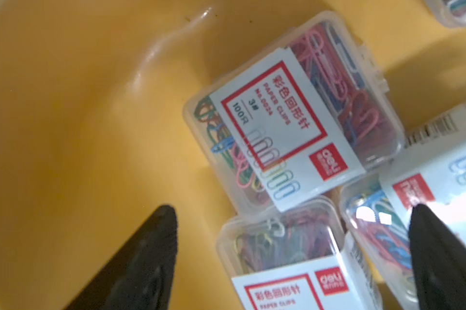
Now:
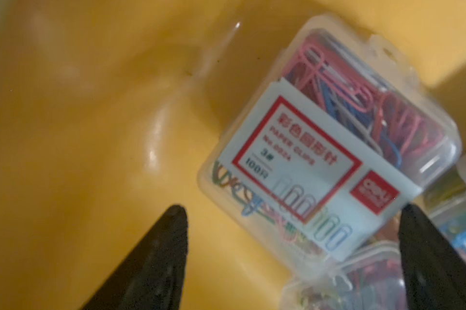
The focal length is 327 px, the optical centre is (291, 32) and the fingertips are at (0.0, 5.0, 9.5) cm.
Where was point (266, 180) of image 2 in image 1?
[244, 125]
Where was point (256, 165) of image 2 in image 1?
[241, 111]
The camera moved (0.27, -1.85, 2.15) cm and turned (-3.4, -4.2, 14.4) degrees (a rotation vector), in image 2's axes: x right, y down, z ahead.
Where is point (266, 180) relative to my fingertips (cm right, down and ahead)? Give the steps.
Match in image 1: (244, 125)
Lens distortion: small
With the camera's turn undone = (244, 125) rotated by (3.4, 4.2, -14.4) degrees = (290, 110)
Disparity in y = 110 − 180 = -70 px
Pixels from centre = 110 − 32 = 78 px
Depth = (focal length × move down − pixels from centre × move ahead) ÷ disparity = (327 × (-1.85) − 78 × 2.15) ÷ (-70) = (-604.95 − 167.7) ÷ (-70) = -772.65 ÷ (-70) = 11.0 cm
Right of the camera ≈ -0.8 cm
Down from the camera ≈ 4.7 cm
Offset = (right, down, depth) − fingertips = (-0.8, 4.7, 11.0) − (0.0, 5.0, 9.5) = (-0.8, -0.3, 1.5) cm
Is that point where the fingertips would close? maybe
